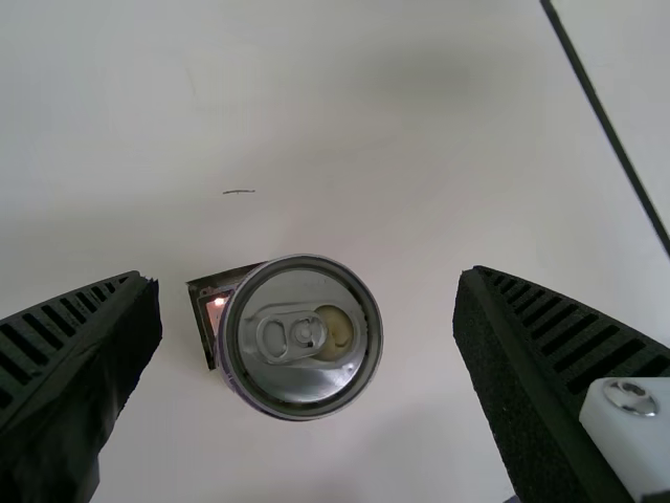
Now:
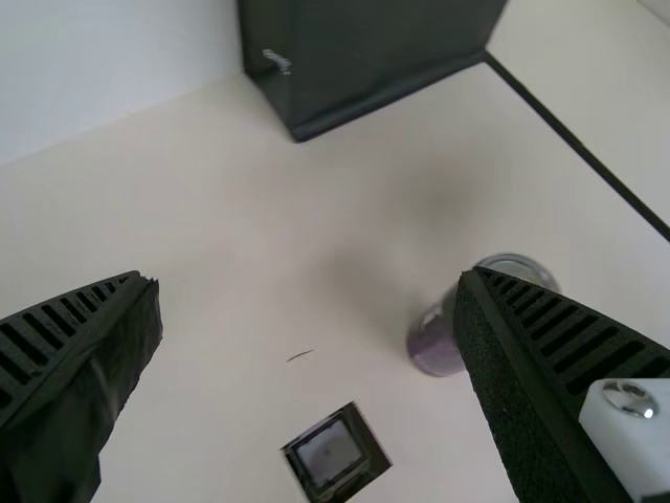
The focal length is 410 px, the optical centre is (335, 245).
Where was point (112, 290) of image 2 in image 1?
on the gripper
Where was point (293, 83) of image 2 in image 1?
out of view
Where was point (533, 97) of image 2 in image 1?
[562, 31]
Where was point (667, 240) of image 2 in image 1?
[643, 210]
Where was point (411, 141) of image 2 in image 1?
[429, 22]
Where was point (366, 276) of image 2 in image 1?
[341, 135]
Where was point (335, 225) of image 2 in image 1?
[322, 73]
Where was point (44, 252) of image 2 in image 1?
out of view
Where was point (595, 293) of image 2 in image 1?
[565, 235]
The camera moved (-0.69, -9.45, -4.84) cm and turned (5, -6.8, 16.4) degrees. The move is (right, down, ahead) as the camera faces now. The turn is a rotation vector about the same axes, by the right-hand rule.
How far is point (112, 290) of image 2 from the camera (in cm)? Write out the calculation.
Same point in image 1: it moves with the camera, so can't triangulate
Depth ≈ 10.3 cm
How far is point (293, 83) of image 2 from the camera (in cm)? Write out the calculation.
Same point in image 1: out of view, so can't triangulate
Depth ≈ 40.2 cm
